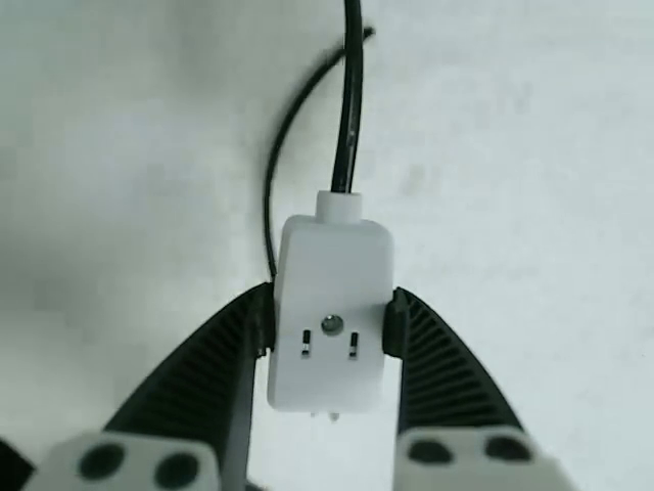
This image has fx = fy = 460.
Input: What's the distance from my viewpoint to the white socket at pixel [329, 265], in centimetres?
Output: About 12.5 centimetres.
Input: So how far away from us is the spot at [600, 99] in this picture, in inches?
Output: About 7.4 inches.
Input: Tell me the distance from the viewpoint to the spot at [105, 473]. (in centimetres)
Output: About 7.0 centimetres.
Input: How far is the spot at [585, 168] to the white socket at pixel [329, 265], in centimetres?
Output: About 13.3 centimetres.
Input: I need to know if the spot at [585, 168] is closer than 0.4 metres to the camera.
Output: Yes.
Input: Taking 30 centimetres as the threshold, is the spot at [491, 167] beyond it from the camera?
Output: No.
